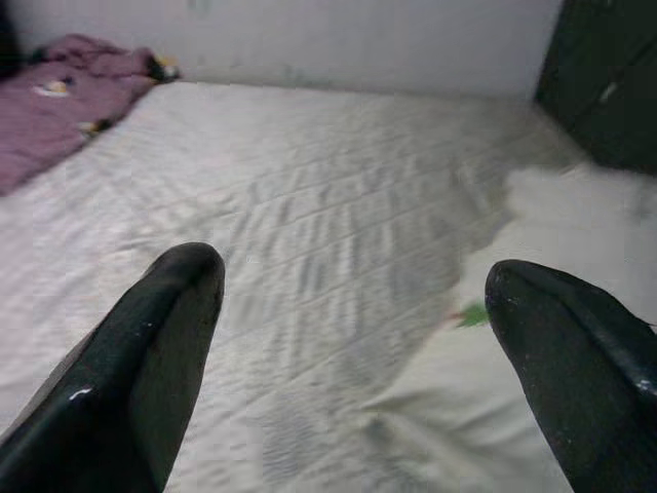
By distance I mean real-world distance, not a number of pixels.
est. distance pixel <411, 229> to pixel <546, 437>: 732 millimetres
range pixel <205, 313> to pixel <578, 408>: 73 millimetres
pixel <411, 229> camera depth: 801 millimetres
pixel <420, 373> distance to camera: 446 millimetres
